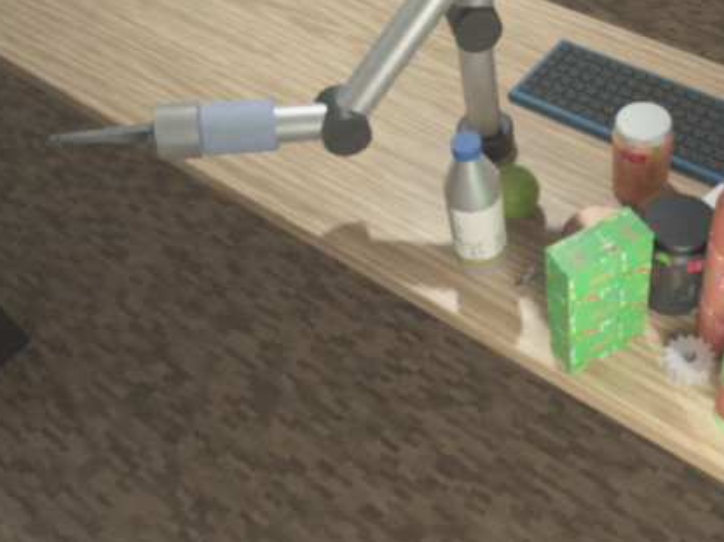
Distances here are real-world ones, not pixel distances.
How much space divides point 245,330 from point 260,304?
0.227 ft

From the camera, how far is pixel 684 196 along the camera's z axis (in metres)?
0.84

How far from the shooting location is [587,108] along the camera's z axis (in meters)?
1.08

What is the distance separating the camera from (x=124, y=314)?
6.611ft

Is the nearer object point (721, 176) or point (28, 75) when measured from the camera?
point (721, 176)

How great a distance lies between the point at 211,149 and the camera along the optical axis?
957 millimetres

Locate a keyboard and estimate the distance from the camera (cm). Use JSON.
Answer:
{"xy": [698, 126], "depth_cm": 102.5}

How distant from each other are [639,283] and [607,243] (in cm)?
7.3

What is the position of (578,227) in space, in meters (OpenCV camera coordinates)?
(0.233, -0.047, 0.942)

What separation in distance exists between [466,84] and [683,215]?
303mm

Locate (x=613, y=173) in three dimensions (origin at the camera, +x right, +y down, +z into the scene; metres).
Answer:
(0.284, -0.111, 0.983)

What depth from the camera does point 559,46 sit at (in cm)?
116.4

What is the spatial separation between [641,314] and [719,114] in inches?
13.19

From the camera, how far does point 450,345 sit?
1797 mm

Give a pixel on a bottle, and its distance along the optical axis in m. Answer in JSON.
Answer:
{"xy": [475, 208], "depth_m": 0.885}

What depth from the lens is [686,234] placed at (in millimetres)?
811

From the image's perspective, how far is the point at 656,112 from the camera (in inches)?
36.56
